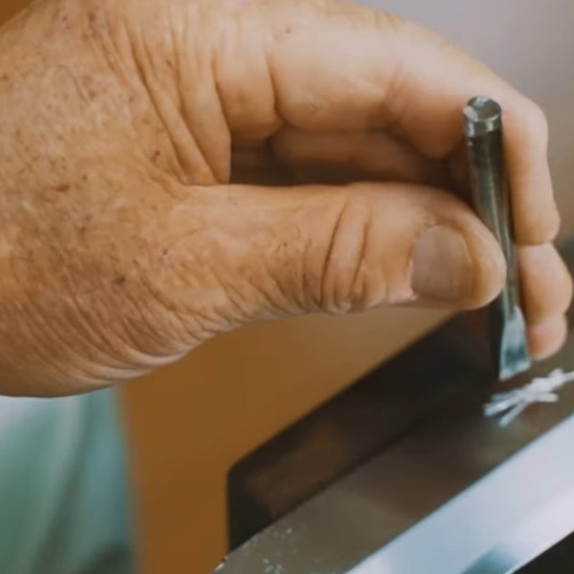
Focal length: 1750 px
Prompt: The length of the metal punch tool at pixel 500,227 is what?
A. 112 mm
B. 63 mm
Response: B. 63 mm

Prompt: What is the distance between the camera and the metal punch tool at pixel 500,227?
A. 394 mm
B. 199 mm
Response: A. 394 mm

